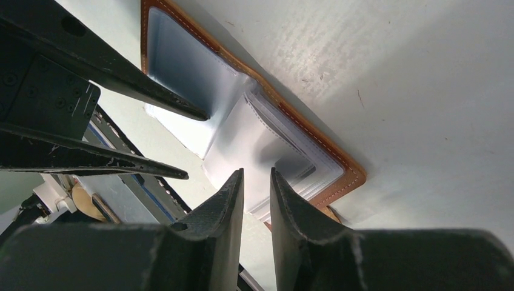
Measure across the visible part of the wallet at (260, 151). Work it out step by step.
Physical span ≈ 16.7 cm
Opposite edges: (141, 43), (328, 213)
Span in pixels = √((328 - 141)² + (213 - 43)²) = 253 px
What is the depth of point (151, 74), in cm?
17.8
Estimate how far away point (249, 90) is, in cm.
13.9
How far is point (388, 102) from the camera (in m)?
0.105
